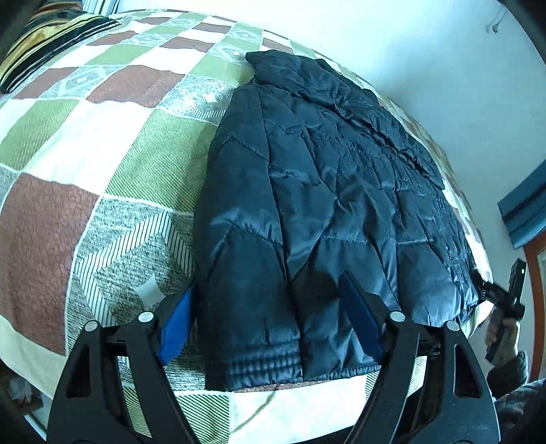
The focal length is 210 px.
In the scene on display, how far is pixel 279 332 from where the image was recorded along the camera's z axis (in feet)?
0.289

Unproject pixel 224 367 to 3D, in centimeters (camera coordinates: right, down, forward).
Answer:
(-2.1, 6.3, 7.3)

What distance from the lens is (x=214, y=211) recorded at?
0.365 ft

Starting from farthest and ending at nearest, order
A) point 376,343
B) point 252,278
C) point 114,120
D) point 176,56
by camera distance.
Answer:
point 176,56, point 114,120, point 252,278, point 376,343

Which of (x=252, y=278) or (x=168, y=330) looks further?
(x=252, y=278)

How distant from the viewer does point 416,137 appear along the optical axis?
2.061 ft

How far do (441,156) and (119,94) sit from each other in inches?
48.33

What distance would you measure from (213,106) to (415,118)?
1.149m

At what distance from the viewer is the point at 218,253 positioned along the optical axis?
0.101 meters

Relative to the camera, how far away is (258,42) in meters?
0.418

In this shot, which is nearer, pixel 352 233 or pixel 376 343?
pixel 376 343

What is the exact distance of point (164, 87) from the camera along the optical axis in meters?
0.183

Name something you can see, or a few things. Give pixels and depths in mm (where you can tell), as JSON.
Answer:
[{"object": "dark navy quilted jacket", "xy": [327, 191]}, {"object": "checked bedspread", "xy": [102, 136], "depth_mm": 122}, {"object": "white wall", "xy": [409, 44]}]

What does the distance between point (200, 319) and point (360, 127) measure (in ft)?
1.071

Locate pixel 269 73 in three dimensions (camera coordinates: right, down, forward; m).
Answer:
(-0.006, -0.208, 0.247)

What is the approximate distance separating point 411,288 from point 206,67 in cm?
37.2

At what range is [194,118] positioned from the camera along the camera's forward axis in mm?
178

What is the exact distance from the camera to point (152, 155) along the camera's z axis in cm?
14.0
